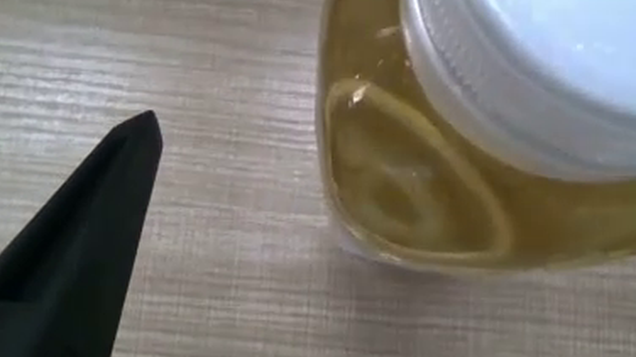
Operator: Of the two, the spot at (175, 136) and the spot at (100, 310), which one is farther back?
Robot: It's the spot at (175, 136).
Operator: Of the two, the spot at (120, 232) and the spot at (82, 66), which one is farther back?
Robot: It's the spot at (82, 66).
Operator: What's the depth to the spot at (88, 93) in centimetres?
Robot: That's 23.2 cm.
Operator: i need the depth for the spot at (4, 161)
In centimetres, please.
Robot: It's 22.7 cm away.
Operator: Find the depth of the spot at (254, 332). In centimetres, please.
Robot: That's 21.3 cm.
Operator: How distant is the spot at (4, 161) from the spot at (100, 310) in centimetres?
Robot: The distance is about 16.9 cm.
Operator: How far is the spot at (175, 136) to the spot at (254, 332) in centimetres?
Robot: About 8.4 cm.
